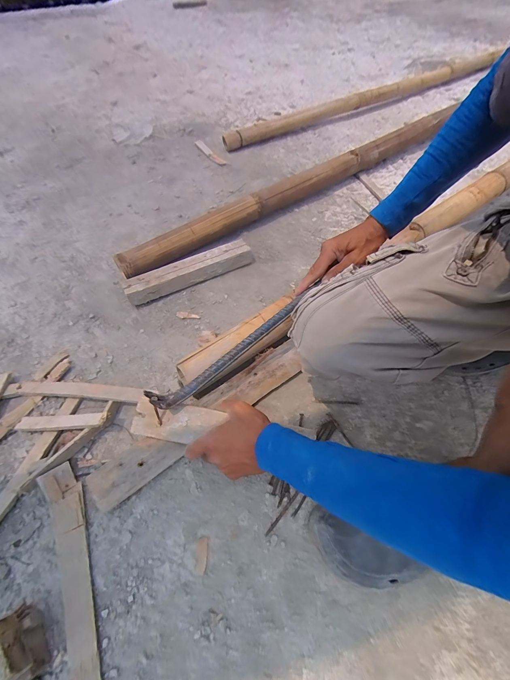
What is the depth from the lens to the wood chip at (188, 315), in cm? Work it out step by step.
Edge pixels: (176, 315), (199, 315)
Physical span parallel to the image plane ≈ 5.1 cm
Apparent span = 199 - 176 = 23 px
Focal length ≈ 290 px
Distance from the camera = focal length · physical span / apparent span = 290 · 5.1 / 23 = 64.3 cm
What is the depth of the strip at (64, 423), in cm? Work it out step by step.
Edge pixels: (15, 425), (104, 419)
Physical span parallel to the image plane ≈ 14.8 cm
Apparent span = √((104 - 15)² + (425 - 419)²) = 89 px
Distance from the camera = focal length · physical span / apparent span = 290 · 14.8 / 89 = 48.2 cm
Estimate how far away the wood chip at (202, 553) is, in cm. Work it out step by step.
Edge pixels: (202, 536), (200, 575)
Physical span parallel to the image plane ≈ 5.4 cm
Apparent span = √((202 - 200)² + (575 - 536)²) = 39 px
Distance from the camera = focal length · physical span / apparent span = 290 · 5.4 / 39 = 40.2 cm
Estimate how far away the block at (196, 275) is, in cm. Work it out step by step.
Edge pixels: (125, 296), (250, 249)
Physical span parallel to the image plane ≈ 31.0 cm
Apparent span = √((250 - 125)² + (296 - 249)²) = 134 px
Distance from the camera = focal length · physical span / apparent span = 290 · 31.0 / 134 = 67.1 cm
